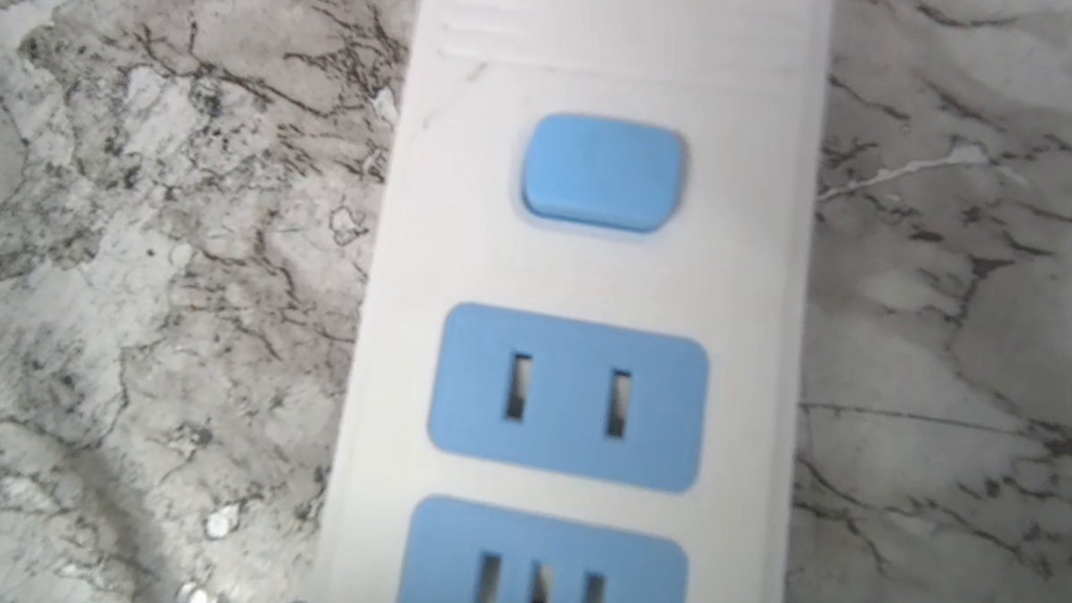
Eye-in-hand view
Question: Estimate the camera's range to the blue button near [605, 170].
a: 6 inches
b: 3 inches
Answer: b

